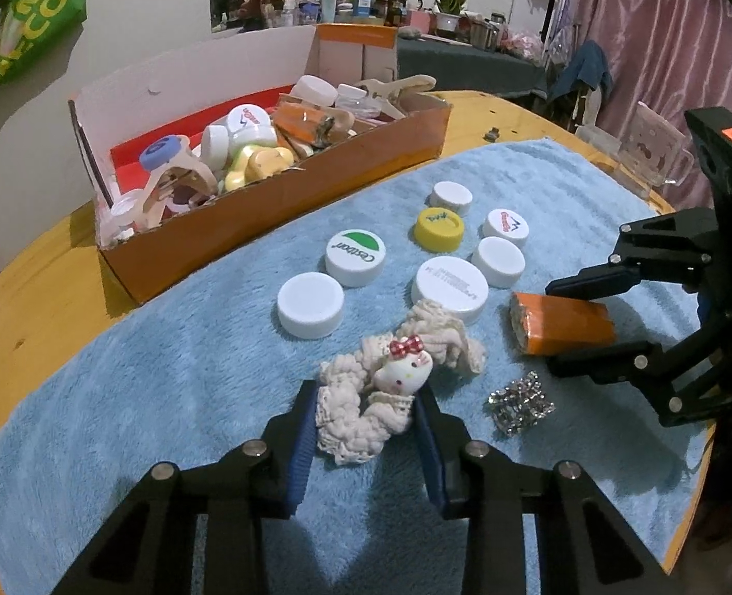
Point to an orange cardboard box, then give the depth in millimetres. 272,209, 173 mm
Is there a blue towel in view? Yes
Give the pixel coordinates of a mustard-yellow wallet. I can't see the mustard-yellow wallet here.
